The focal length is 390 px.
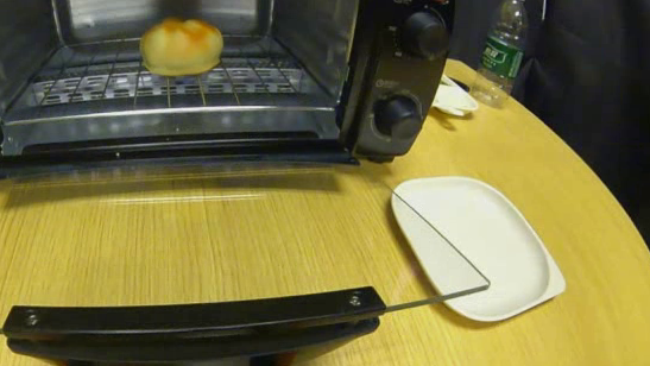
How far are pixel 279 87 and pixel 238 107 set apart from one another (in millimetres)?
49

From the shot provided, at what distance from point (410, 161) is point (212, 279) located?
0.713ft

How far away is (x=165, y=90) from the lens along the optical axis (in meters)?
0.272

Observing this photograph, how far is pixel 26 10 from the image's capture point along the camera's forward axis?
0.213 metres

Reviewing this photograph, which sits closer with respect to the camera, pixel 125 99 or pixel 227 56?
pixel 125 99

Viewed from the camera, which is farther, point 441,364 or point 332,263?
point 332,263

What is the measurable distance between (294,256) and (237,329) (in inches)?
4.51

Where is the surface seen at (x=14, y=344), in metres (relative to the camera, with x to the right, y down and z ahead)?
(-0.098, 0.062, 0.083)

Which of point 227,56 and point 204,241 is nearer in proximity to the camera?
point 204,241

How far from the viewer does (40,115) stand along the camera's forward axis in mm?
214

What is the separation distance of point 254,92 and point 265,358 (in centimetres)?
23.4

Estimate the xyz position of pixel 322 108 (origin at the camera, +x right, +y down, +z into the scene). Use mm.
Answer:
(1, -58, 264)

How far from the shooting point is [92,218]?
204 mm

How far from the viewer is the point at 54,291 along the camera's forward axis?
0.510 feet

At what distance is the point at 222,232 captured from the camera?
0.222m

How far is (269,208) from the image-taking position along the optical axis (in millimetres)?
248

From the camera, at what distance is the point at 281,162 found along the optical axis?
26.4 centimetres

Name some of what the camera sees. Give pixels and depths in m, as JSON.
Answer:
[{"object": "black electric oven", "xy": [183, 121], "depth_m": 0.248}]
